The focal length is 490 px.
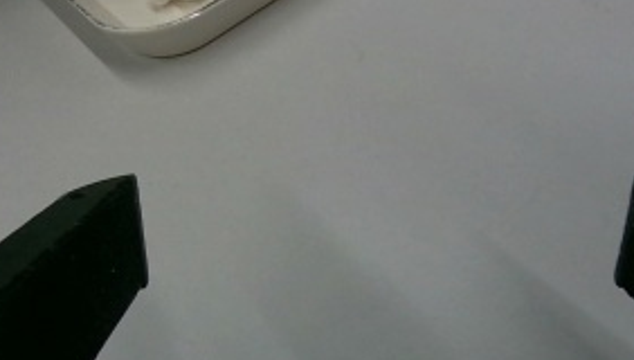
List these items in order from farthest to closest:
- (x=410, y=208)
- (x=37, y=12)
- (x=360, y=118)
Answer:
1. (x=37, y=12)
2. (x=360, y=118)
3. (x=410, y=208)

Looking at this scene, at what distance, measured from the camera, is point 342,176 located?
14.6 centimetres

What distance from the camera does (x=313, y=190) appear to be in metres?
0.145

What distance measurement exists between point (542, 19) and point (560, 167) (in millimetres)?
67

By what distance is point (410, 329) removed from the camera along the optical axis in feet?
0.386

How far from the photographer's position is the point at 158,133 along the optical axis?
16.7cm

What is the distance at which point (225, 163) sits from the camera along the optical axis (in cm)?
15.5

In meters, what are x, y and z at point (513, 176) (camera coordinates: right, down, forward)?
(0.056, -0.001, 0.137)

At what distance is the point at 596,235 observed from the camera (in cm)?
12.4

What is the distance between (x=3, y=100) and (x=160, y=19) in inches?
2.64

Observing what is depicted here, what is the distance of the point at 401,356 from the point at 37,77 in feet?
0.566

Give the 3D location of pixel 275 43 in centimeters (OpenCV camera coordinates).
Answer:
(-1.6, -5.2, 18.5)

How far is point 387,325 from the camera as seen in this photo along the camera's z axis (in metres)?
0.119

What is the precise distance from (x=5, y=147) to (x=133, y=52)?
57 millimetres

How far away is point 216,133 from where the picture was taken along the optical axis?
6.42 inches

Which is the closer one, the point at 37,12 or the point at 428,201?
the point at 428,201

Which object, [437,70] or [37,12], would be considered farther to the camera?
[37,12]

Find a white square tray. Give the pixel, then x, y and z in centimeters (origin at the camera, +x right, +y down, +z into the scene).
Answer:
(196, 25), at (-4.3, -5.6, 17.6)
